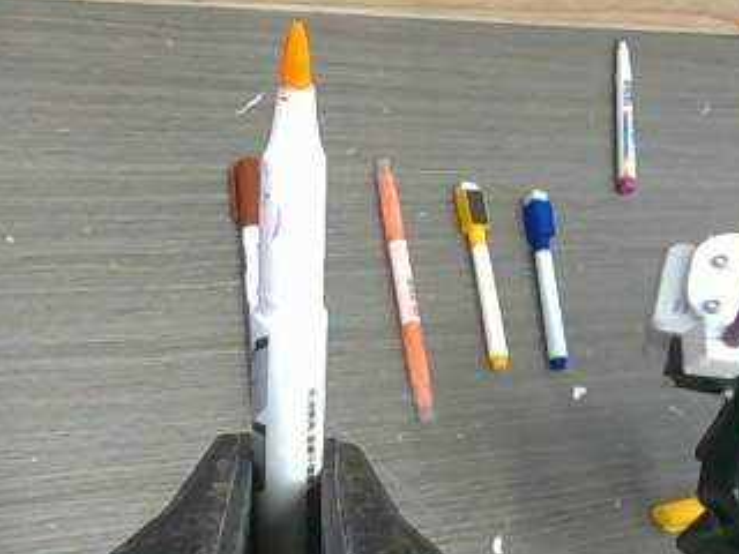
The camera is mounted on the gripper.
From the camera's viewpoint, the farther of the spot at pixel (728,356) and the white pen seen at (292,259) is the spot at pixel (728,356).
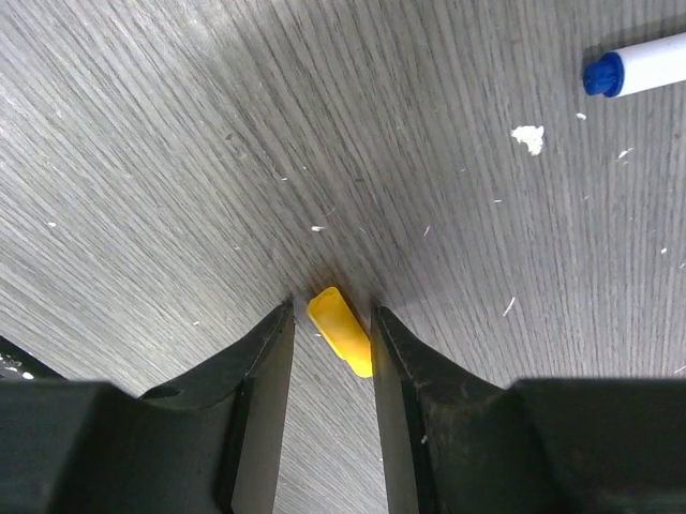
From the camera's viewpoint, the farther of the short yellow plastic pen cap seen at (343,332) and the grey wood-grain tabletop seen at (161,161) is the short yellow plastic pen cap.
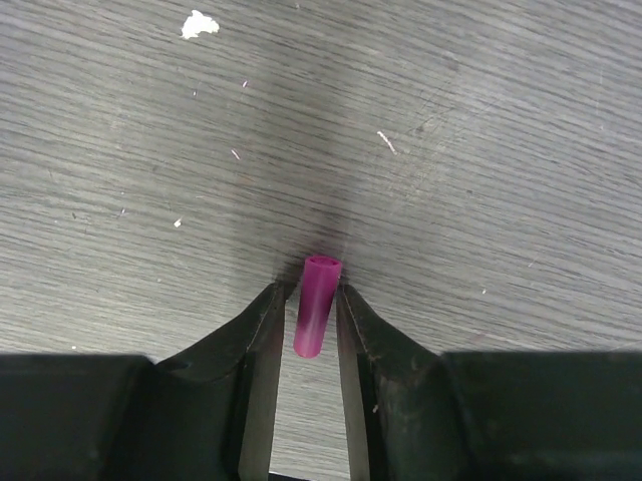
From the camera's viewpoint, the farther of the spot at pixel (290,398) and the magenta pen cap seen at (315,322) is the spot at pixel (290,398).
